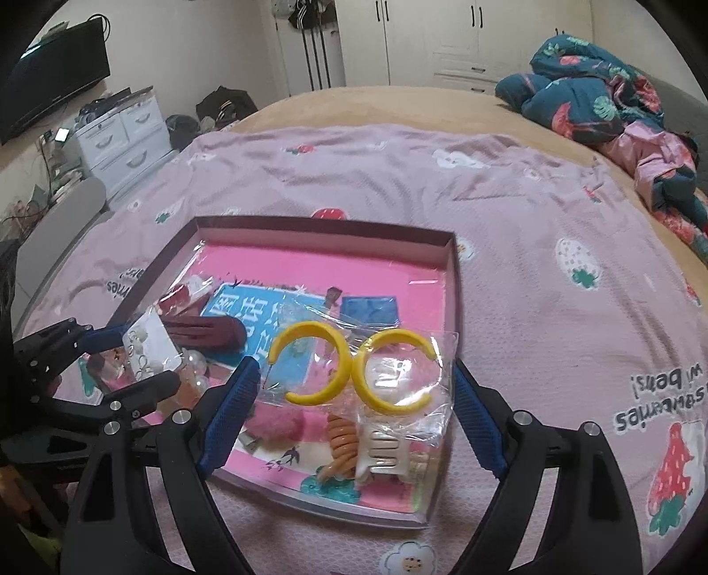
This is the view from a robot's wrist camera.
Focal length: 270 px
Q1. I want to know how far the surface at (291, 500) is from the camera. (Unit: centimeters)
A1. The depth is 10.7 cm.

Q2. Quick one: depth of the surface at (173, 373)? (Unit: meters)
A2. About 0.130 m from the camera.

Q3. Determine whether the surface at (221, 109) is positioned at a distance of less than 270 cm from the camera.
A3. Yes.

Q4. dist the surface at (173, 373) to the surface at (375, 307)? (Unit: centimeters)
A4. Roughly 14.2 cm in a straight line.

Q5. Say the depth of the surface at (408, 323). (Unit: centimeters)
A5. 20.9 cm or so.

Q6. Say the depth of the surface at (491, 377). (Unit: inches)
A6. Somewhere near 6.6 in.

